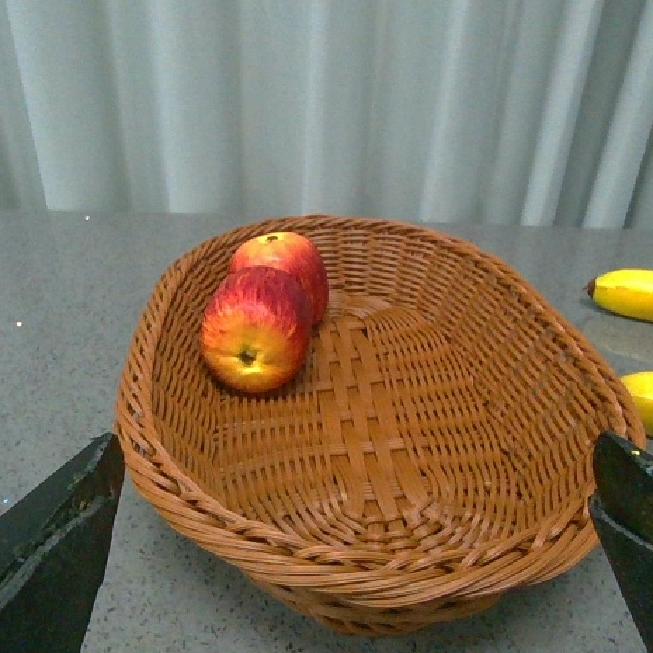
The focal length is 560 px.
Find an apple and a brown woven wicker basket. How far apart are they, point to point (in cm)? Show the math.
Apple: at (257, 316), depth ≈ 30.8 cm
Brown woven wicker basket: at (409, 483), depth ≈ 27.5 cm
Offset in the image plane ≈ 11.3 cm
Depth offset = 30.8 - 27.5 = 3.3 cm
Straight-line distance = sqrt(offset in the image plane^2 + depth offset^2) = sqrt(11.3^2 + 3.3^2) = 11.8 cm
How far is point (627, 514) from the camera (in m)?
0.09
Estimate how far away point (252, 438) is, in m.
0.31
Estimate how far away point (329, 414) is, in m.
0.33
